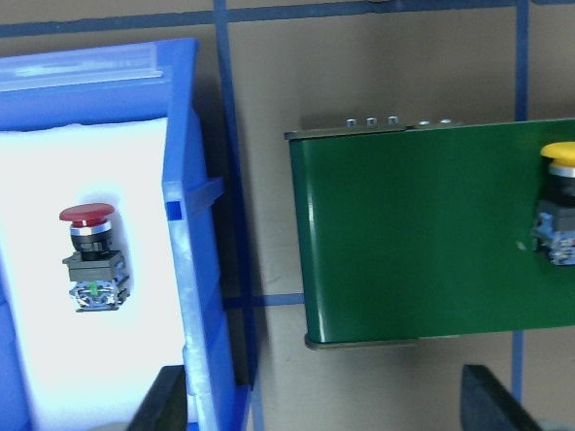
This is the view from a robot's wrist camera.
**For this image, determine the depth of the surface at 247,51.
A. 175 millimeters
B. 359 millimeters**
B.

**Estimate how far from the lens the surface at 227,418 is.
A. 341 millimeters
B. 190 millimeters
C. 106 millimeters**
A.

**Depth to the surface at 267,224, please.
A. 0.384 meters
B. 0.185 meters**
A.

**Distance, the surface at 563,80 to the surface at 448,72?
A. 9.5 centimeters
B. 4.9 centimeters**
A.

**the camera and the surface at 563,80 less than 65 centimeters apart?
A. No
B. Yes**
B.

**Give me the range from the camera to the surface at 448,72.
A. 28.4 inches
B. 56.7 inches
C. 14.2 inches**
C.

